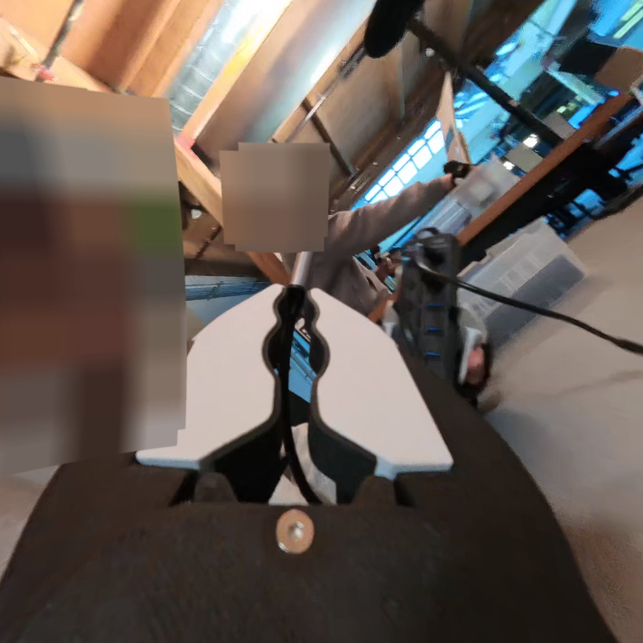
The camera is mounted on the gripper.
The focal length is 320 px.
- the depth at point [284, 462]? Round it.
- It's about 36 cm away.
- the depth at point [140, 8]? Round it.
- It's about 203 cm away.
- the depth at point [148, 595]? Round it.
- It's about 4 cm away.
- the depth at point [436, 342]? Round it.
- It's about 29 cm away.
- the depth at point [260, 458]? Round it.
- It's about 7 cm away.
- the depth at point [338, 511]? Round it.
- It's about 6 cm away.
